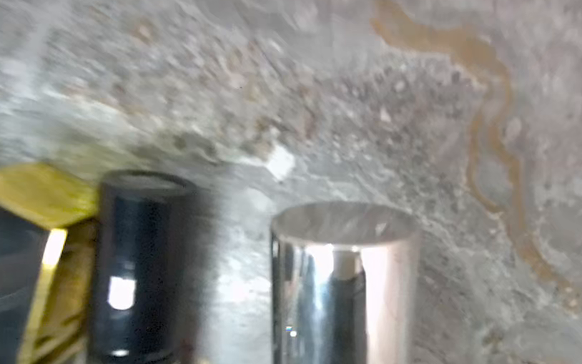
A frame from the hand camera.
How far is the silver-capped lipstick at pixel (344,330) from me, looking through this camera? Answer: Approx. 6.9 centimeters
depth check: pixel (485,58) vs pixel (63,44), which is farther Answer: Pixel (63,44)
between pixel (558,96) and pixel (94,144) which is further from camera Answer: Pixel (94,144)
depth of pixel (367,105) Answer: Approx. 10.2 centimeters
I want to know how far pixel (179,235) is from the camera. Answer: Approx. 10.5 centimeters
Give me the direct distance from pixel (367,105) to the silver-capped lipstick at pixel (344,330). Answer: Approx. 5.0 centimeters
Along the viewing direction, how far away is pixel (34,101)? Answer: Approx. 12.0 centimeters
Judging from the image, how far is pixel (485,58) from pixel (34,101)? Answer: Approx. 10.1 centimeters
